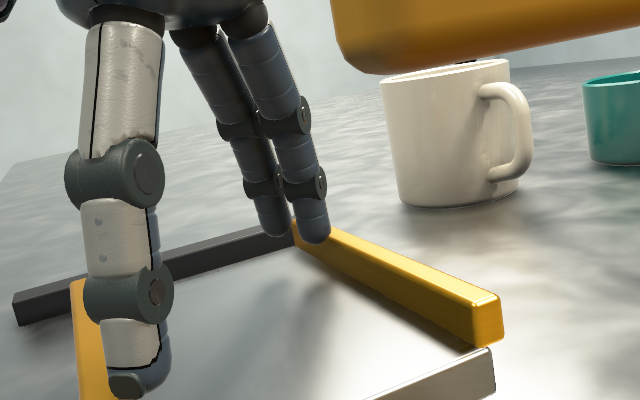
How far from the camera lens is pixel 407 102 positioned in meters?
0.40

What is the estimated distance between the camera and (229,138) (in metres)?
0.23

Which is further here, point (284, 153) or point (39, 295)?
point (39, 295)

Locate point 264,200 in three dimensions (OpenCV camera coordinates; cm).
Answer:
(-2.3, 0.0, 24.7)

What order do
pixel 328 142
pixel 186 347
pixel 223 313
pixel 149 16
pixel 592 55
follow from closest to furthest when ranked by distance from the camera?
1. pixel 149 16
2. pixel 186 347
3. pixel 223 313
4. pixel 328 142
5. pixel 592 55

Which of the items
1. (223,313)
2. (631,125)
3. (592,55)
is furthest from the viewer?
(592,55)

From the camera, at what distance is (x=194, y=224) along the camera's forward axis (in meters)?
0.51

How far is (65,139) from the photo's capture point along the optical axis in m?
3.44

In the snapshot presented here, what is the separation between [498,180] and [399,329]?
23.3cm

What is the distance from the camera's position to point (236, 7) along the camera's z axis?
0.603 ft

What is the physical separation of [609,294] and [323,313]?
0.402 feet

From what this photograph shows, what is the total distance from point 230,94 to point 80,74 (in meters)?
3.54

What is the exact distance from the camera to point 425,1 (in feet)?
0.08

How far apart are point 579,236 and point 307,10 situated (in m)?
3.81

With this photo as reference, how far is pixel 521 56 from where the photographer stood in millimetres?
4327

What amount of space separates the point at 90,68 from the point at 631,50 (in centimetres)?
393.4

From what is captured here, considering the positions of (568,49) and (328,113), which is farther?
(568,49)

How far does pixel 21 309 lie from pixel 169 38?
137.50 inches

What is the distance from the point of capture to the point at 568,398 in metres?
0.18

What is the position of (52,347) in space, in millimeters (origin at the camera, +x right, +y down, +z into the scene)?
(-131, 72, 298)

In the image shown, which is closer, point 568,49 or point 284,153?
point 284,153

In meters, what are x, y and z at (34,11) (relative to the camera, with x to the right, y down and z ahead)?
(-1.550, -1.023, 3.298)

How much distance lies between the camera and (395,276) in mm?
200
